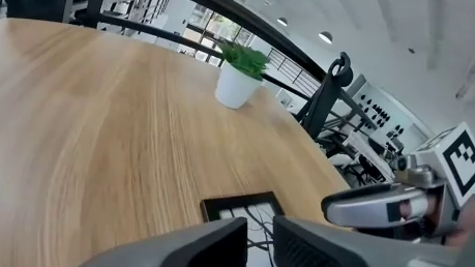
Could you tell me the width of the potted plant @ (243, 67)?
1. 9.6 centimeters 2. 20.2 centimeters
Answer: 1
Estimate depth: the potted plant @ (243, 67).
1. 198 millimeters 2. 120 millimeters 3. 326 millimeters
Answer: 3
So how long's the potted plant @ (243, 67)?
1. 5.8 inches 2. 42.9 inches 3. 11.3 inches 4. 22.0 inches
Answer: 1
